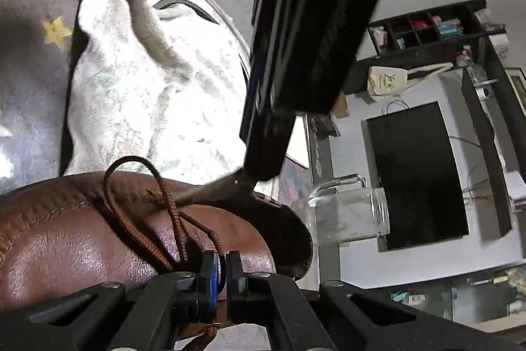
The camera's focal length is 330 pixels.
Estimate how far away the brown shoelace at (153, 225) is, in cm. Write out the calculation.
Physical size ≈ 2.5 cm
Edge pixels: (135, 242), (176, 204)
Size in the image = sqrt((176 - 135)^2 + (242 - 204)^2) = 56 px
Distance from the camera = focal length * physical size / size in the image = 330 * 2.5 / 56 = 14.7 cm
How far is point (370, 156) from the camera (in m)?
2.412
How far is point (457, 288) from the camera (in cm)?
156.9
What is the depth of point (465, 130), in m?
2.027
